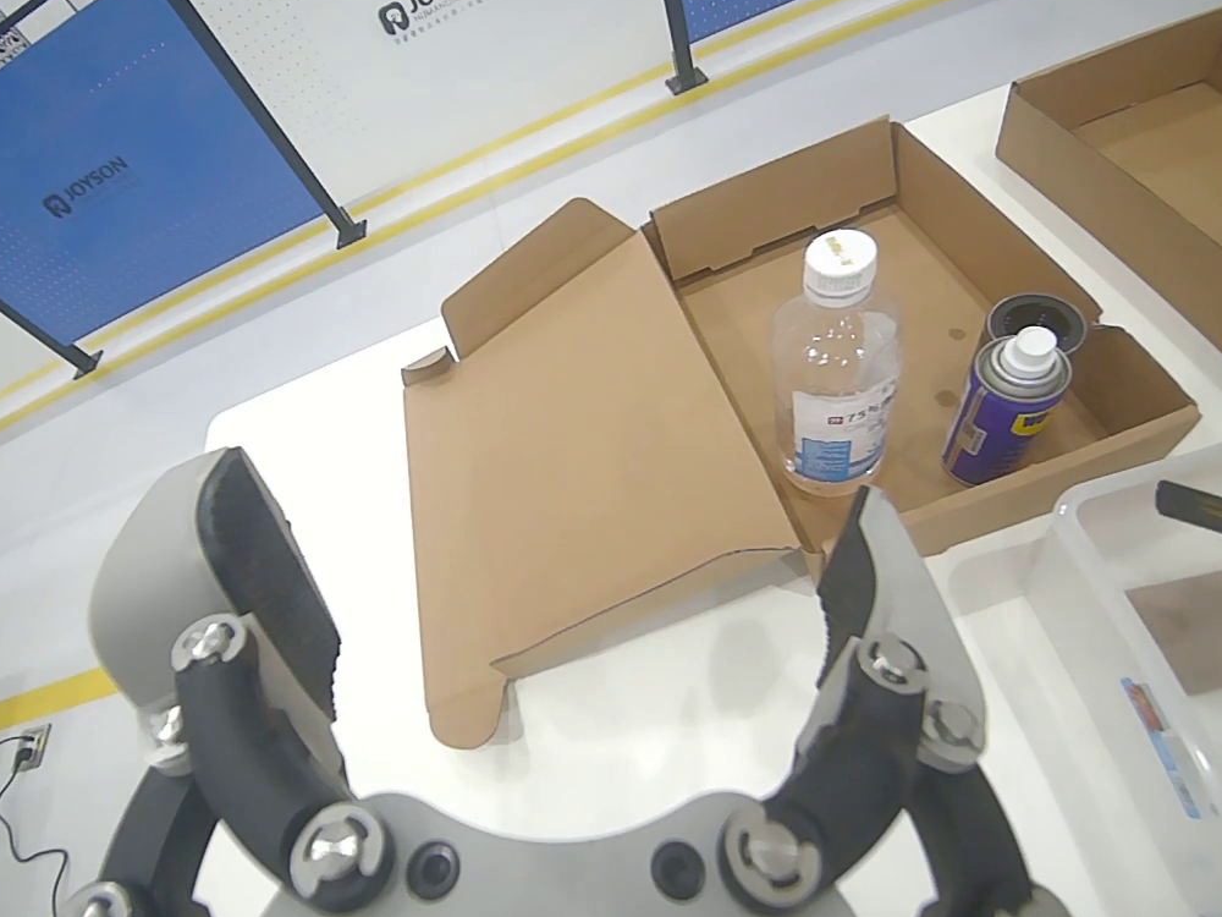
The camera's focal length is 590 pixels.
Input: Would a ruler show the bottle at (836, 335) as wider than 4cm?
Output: yes
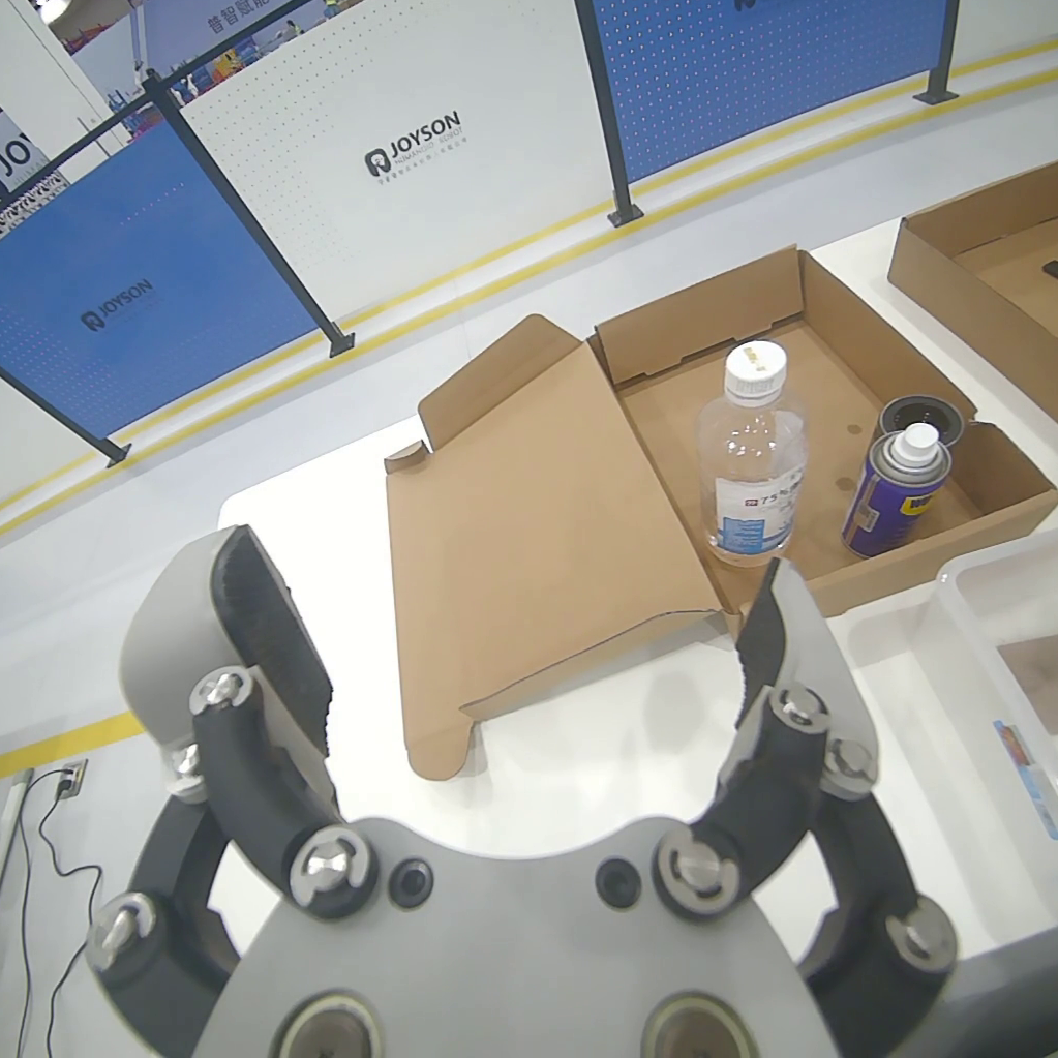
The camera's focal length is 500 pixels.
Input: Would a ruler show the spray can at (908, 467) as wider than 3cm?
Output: yes
